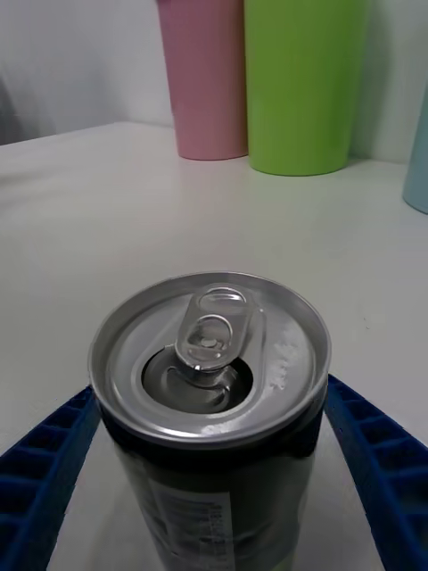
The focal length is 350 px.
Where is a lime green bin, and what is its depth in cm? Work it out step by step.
Position in the image: (303, 74)
Edges: (247, 87), (358, 87)
Size in the image = 358 - 247 = 111 px
Physical size ≈ 14.2 cm
Distance from the camera = focal length * physical size / size in the image = 350 * 14.2 / 111 = 44.8 cm
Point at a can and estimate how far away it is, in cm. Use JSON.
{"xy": [195, 368], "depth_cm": 7.3}
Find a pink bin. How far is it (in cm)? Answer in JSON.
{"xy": [204, 52], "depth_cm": 48.6}
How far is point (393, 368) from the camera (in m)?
0.195
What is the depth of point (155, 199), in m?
0.448
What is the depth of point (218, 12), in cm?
45.5
